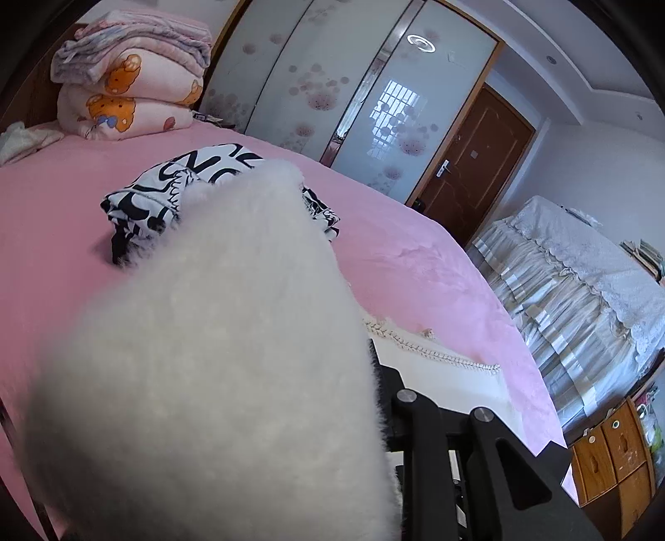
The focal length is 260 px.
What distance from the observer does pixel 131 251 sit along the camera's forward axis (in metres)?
0.259

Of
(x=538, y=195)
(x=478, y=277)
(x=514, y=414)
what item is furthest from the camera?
(x=538, y=195)

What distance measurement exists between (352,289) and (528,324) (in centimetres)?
113.3

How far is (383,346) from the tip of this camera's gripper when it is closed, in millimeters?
236

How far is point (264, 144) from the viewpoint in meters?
1.161

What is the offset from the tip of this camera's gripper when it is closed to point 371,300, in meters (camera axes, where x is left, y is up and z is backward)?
(-0.073, 0.003, -0.320)

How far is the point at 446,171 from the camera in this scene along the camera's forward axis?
2.370 meters

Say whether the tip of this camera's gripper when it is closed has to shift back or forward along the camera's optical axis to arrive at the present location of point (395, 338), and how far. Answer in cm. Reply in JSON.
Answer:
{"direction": "forward", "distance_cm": 23.9}

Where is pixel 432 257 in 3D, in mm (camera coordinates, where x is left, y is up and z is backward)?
(-355, 88, -839)

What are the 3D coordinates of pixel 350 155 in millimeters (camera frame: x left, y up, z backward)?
(-154, 1010, -1849)

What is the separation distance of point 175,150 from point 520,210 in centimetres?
220.3

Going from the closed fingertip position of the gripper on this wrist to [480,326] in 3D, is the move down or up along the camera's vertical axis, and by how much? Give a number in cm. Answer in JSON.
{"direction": "down", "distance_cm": 7.9}

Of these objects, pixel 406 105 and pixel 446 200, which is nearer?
pixel 406 105

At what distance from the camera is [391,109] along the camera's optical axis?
5.284 feet

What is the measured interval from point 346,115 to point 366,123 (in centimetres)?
17.1

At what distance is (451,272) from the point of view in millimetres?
794

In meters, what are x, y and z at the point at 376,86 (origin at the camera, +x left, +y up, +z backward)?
(-0.352, 1.500, -1.515)

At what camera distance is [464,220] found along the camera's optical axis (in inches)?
104.08

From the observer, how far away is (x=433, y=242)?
1.008 m

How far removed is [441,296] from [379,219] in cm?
42.5

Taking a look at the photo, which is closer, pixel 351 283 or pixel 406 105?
pixel 351 283

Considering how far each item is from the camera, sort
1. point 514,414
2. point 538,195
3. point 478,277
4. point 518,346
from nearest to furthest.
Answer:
point 514,414, point 518,346, point 478,277, point 538,195

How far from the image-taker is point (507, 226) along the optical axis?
5.064ft

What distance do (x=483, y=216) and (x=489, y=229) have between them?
1.152 m

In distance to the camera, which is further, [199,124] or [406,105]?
[406,105]

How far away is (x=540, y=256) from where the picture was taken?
1.149 metres

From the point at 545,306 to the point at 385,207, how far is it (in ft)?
3.172
